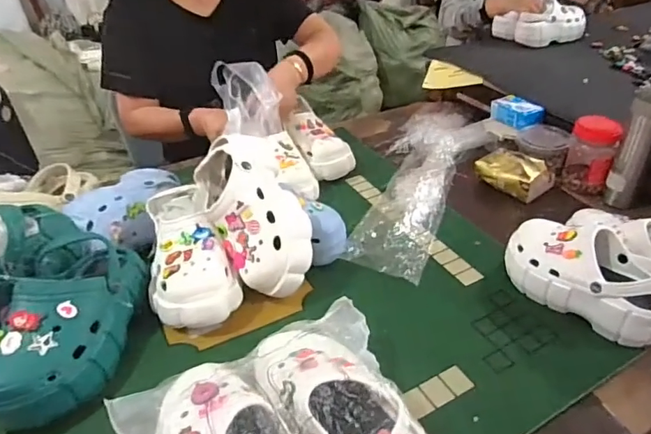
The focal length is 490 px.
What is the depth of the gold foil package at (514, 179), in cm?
102.0
